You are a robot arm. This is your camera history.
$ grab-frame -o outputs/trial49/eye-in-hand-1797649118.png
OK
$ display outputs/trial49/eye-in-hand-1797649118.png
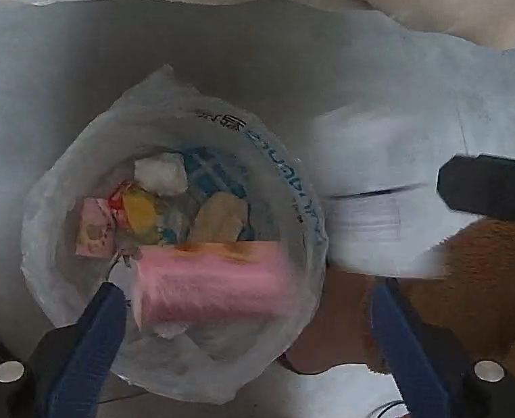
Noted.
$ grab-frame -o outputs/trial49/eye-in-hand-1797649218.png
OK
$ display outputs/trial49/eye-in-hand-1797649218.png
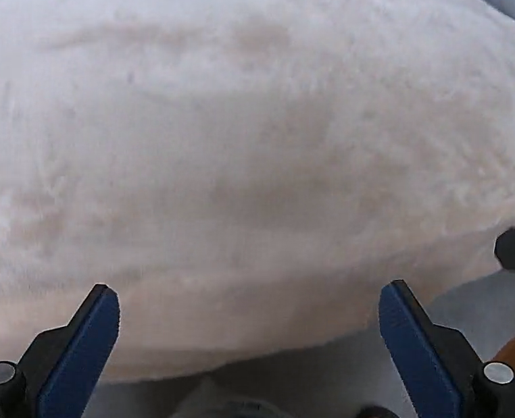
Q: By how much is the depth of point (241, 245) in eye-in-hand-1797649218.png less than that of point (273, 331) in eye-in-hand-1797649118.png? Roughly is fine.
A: 5 cm
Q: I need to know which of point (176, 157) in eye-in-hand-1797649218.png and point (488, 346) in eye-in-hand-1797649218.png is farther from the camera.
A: point (488, 346) in eye-in-hand-1797649218.png
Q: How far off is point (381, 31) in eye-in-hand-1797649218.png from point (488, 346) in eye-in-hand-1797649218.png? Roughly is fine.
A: 74 cm
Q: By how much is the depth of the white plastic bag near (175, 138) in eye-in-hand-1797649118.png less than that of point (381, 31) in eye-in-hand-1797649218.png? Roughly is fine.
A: 22 cm
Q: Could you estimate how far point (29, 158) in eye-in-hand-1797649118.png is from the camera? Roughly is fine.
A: 41 cm
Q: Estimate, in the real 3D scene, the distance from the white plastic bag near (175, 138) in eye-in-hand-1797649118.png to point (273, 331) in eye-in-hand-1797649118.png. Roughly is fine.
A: 20 cm
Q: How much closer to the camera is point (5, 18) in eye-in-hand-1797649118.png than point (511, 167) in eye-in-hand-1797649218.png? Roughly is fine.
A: 6 cm
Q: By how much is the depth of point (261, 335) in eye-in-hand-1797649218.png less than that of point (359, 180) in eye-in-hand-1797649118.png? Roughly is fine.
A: 22 cm
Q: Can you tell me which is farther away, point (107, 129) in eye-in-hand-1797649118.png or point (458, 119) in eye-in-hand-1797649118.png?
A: point (458, 119) in eye-in-hand-1797649118.png
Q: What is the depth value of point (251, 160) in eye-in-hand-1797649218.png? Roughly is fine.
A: 37 cm
